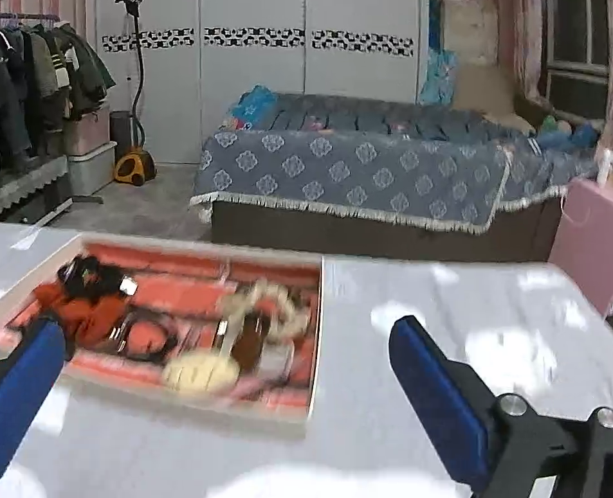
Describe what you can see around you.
You are facing a pale tabletop with a shallow, light-rimmed box on it, holding an assortment of small items on a reddish lining. Behind the table is a bed with a blue-grey fringed cover, set in front of white wardrobe doors. Clothes hang on a rack to the left, and there is a window on the right.
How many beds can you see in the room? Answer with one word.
One
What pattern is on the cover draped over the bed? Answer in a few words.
Pale ornate diamond-shaped motifs
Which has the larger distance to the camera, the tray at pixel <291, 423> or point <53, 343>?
The tray at pixel <291, 423>
